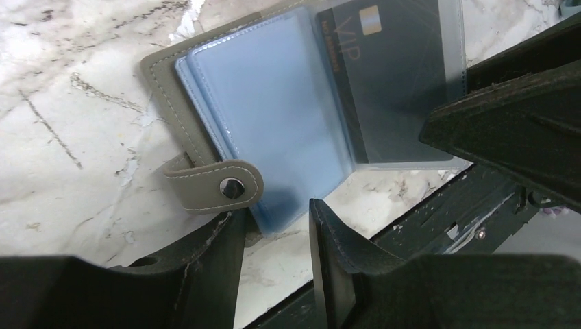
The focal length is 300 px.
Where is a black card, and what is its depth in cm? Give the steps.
Pixel: (381, 34)
Edges: (336, 86), (445, 76)
Apparent span = √((445 − 336)² + (86 − 76)²) = 109 px
True span ≈ 5.0 cm
Distance = focal length × true span ÷ apparent span = 300 × 5.0 ÷ 109 = 13.8 cm
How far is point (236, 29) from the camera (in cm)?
12.9
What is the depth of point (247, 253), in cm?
16.5
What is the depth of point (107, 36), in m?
0.110
